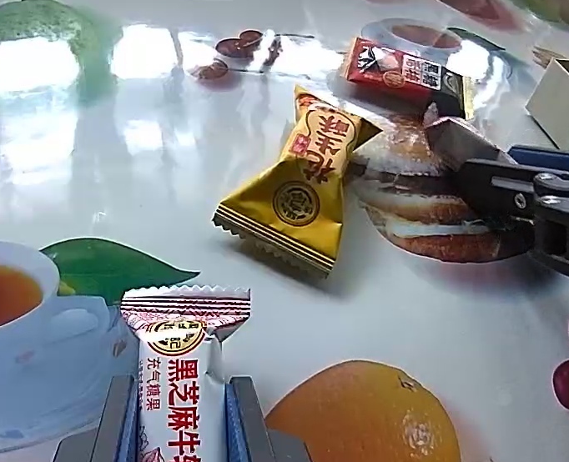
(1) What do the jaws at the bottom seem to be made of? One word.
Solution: Plastic
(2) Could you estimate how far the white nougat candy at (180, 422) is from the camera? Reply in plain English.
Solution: It's roughly 10.2 centimetres from the lens.
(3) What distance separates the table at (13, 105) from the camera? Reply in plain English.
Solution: I'd say 17.9 centimetres.
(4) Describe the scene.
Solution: Several wrapped candies lie on a shiny white surface printed with food pictures, including an orange and a cup of tea. A white packet with red Chinese writing is between the gripper's jaws at the bottom, with a yellow packet and a red and black one further back. Another mechanical gripper reaches in from the right, and bright light reflects off the surface.
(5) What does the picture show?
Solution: A close view of robot grippers and colorful wrapped candies on a glossy surface with printed food images.
